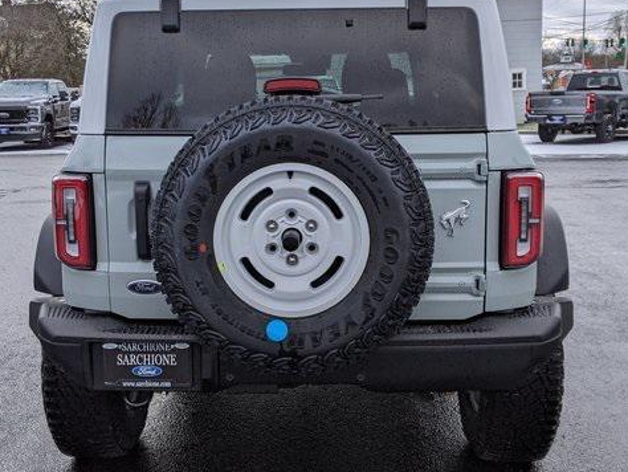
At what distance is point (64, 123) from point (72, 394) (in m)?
23.6

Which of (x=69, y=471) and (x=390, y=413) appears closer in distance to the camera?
(x=69, y=471)

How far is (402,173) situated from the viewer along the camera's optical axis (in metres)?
2.96

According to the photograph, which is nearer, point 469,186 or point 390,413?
point 469,186

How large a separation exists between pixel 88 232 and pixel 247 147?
2.72 feet

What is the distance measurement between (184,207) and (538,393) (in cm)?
170

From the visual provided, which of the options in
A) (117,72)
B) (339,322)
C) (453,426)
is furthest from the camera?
(453,426)

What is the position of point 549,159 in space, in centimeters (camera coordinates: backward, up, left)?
(-1966, 168, -519)

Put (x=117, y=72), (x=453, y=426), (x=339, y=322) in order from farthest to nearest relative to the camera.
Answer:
(x=453, y=426)
(x=117, y=72)
(x=339, y=322)

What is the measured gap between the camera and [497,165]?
333cm

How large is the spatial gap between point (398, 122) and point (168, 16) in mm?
989

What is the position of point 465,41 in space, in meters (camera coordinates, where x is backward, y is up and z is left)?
(-3.51, 0.77, -0.60)

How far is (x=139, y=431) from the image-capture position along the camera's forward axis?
412 centimetres

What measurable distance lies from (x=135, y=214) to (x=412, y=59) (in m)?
1.24

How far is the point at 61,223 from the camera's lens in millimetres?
3377

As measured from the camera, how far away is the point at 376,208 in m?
2.94

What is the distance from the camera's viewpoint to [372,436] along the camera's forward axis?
4257 millimetres

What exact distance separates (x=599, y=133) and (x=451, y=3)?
21978 millimetres

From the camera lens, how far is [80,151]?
3.37 metres

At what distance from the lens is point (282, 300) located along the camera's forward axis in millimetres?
2968

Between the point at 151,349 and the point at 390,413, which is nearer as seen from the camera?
the point at 151,349

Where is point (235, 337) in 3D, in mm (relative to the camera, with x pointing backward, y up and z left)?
(-2975, -339, 264)

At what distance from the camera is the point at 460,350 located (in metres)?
3.22
